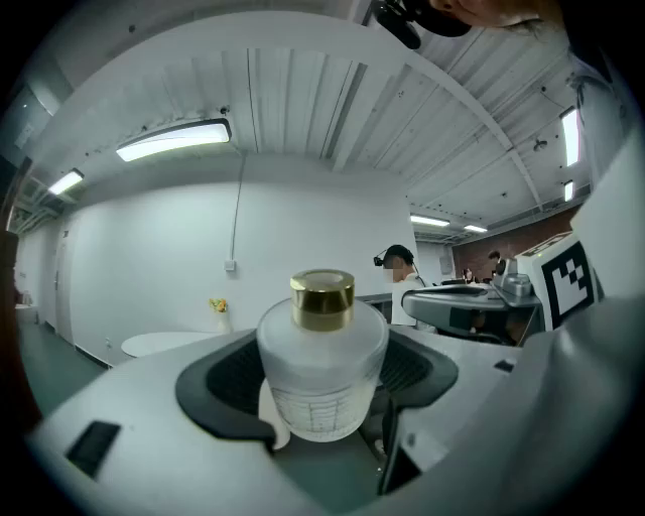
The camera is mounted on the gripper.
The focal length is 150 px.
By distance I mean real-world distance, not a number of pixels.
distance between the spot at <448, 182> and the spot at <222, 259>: 3.37 m
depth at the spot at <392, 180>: 1.83 m
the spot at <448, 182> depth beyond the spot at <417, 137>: 0.71 m
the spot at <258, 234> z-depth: 1.30 m
